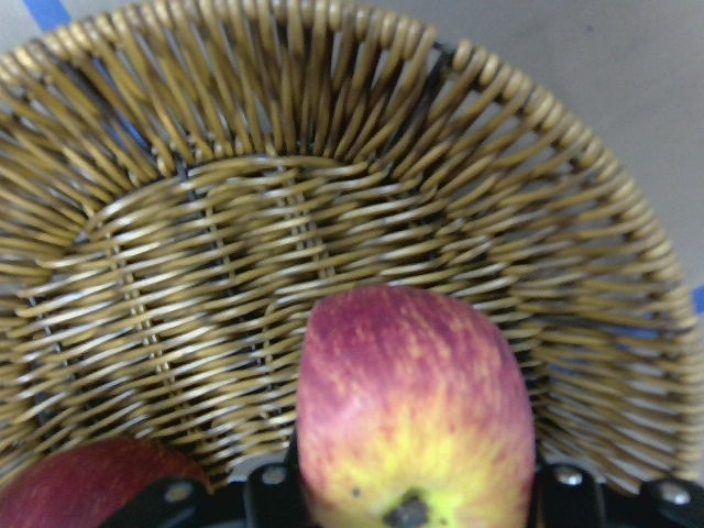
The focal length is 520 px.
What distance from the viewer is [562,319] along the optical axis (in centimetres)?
17.4

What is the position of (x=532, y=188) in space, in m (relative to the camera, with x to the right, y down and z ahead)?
(0.052, -0.023, 0.155)

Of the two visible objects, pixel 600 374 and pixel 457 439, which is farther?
pixel 600 374

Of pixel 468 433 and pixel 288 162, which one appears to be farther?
pixel 288 162

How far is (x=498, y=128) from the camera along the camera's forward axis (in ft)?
0.450

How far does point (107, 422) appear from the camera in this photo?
0.616ft

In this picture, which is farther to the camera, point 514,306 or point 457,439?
point 514,306

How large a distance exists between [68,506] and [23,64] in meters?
0.116

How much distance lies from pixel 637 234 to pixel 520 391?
2.27 inches

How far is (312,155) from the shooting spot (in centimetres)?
16.6

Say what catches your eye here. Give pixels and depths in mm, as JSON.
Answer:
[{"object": "weave", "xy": [220, 253], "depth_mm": 171}, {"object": "apple", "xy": [411, 403], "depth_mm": 103}]

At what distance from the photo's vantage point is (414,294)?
0.411 ft

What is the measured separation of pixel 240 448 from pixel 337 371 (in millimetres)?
105

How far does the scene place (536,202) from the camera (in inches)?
6.05

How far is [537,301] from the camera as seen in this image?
0.575 feet

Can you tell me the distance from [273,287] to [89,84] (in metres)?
0.081

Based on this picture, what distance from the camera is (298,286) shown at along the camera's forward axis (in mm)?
177

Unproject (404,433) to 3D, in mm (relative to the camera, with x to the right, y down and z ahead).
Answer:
(8, 34, 102)
